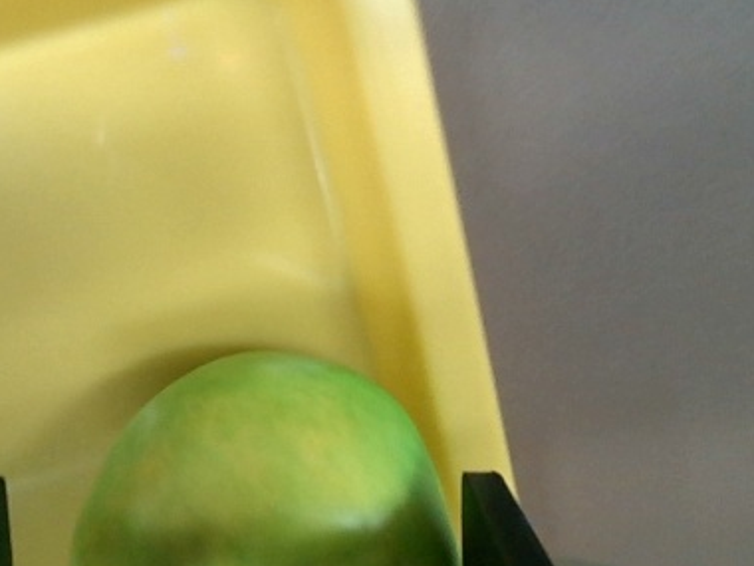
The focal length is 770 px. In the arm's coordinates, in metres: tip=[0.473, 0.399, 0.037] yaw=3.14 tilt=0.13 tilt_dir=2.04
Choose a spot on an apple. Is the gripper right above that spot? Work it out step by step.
Apple: at (270, 521)
Spot straight below the gripper: (235, 489)
Gap right in the picture ≈ 0.007 m
Gap up in the picture ≈ 0.008 m (measured in the arm's xy plane; from this camera angle, the point appears below the landing spot)
Picture right, in the arm's axes = (cos(yaw), sin(yaw)) = (cos(3.14), sin(3.14)) = (-1.000, 0.002)
Picture up, in the arm's axes = (-sin(yaw), cos(yaw)) = (-0.002, -1.000)
Move = gap right × picture right + gap up × picture up = 0.007 × (-1.000, 0.002) + 0.008 × (-0.002, -1.000) = (-0.007, -0.008) m
Target = tip + move = (0.473, 0.399) + (-0.007, -0.008) = (0.466, 0.391) m
Length of the move = √((-0.007)² + (-0.008)²) = 0.011 m
Lined up (within 0.02 m)? 0.011 < 0.02, so yes
